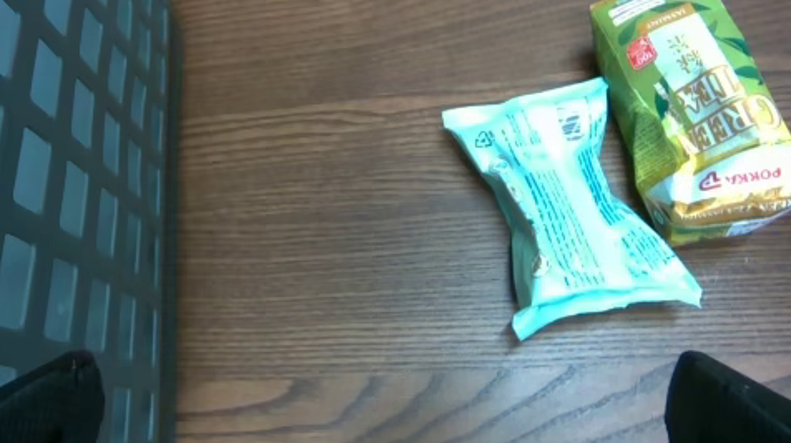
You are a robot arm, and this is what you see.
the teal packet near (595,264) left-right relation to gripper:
Right
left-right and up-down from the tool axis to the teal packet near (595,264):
Right: 98 mm and down: 62 mm
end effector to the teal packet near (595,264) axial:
128 mm
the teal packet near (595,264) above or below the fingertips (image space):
Above
